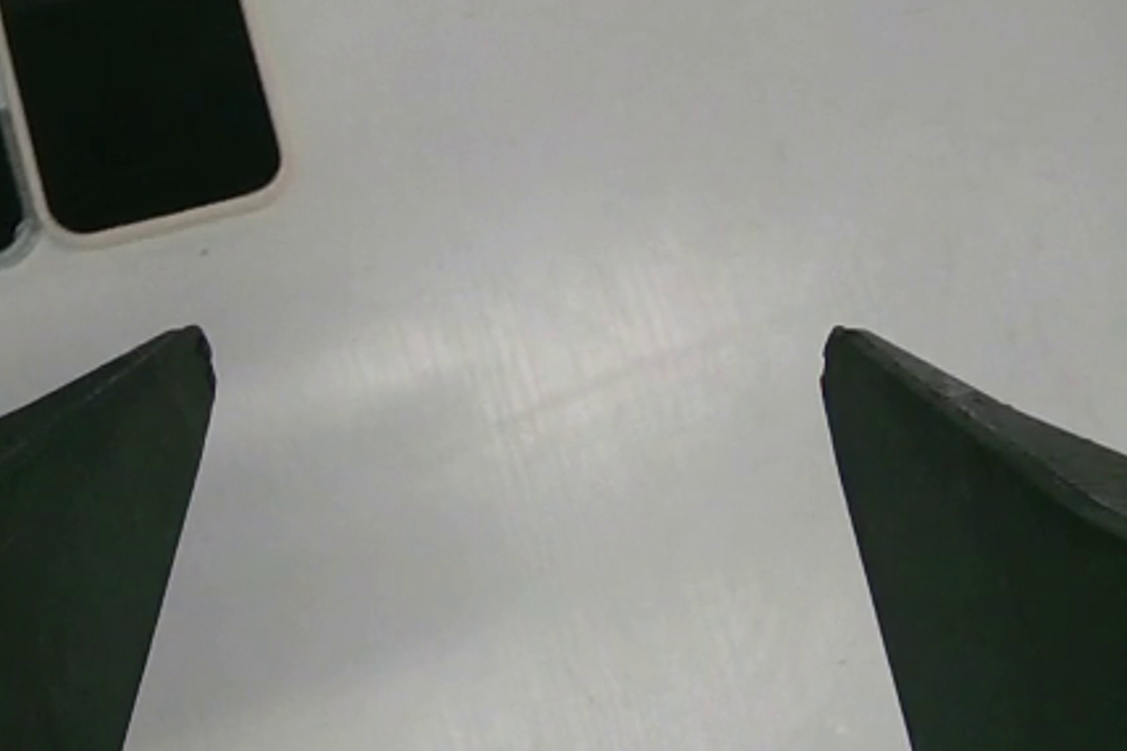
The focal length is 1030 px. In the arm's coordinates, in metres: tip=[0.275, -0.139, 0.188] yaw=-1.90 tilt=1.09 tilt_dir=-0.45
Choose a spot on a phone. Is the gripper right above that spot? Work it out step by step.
Phone: pixel (143, 101)
Spot straight below the gripper: (394, 393)
Error right in the image: about -0.078 m
Error up in the image: about 0.086 m
Image right, in the arm's axes = (cos(yaw), sin(yaw)) = (cos(-1.90), sin(-1.90)) = (-0.323, -0.946)
Image up, in the arm's axes = (-sin(yaw), cos(yaw)) = (0.946, -0.323)
Move = error right * image right + error up * image up = -0.078 * (-0.323, -0.946) + 0.086 * (0.946, -0.323) = (0.107, 0.046) m
New position = tip + move = (0.275, -0.139) + (0.107, 0.046) = (0.382, -0.093) m
Length of the move = sqrt(0.107^2 + 0.046^2) = 0.116 m
Lined up (within 0.02 m)? 0.116 >= 0.02, so no
